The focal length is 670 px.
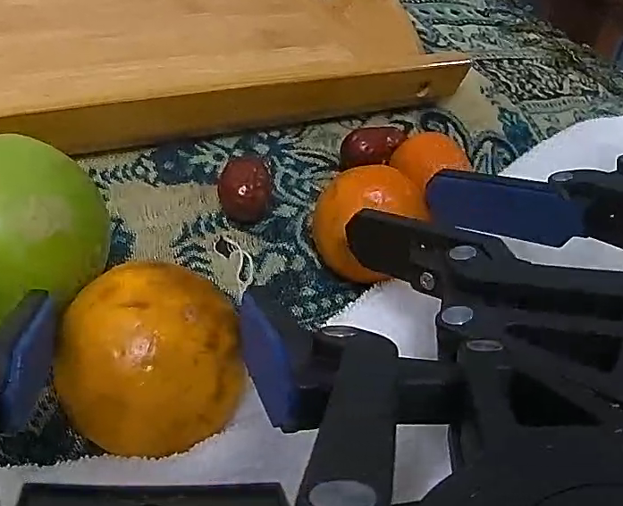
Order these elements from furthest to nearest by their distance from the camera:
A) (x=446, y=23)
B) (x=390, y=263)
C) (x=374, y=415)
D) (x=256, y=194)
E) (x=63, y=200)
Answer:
1. (x=446, y=23)
2. (x=256, y=194)
3. (x=390, y=263)
4. (x=63, y=200)
5. (x=374, y=415)

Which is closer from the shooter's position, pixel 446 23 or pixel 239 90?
pixel 239 90

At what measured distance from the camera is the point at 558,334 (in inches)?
5.05

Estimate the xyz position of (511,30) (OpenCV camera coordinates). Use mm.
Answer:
(156, -157, 465)

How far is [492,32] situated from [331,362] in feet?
1.313

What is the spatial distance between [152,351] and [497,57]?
1.143 ft

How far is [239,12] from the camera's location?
1.126 ft

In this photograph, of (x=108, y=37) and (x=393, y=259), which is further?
(x=108, y=37)

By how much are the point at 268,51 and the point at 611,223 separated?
7.62 inches

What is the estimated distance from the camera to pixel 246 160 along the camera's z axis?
248 millimetres

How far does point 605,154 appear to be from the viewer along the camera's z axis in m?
0.316

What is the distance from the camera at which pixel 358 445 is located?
0.079 m

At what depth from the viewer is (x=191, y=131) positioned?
26.2 cm

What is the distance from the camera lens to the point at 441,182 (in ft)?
0.718

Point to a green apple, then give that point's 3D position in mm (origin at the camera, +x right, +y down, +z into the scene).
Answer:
(8,228), at (-78, -5, 161)

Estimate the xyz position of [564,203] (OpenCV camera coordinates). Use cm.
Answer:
(7.8, -1.2, 19.5)

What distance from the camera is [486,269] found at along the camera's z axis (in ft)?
0.514

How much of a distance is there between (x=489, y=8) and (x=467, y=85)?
163mm

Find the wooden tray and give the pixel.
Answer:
(66, 81)
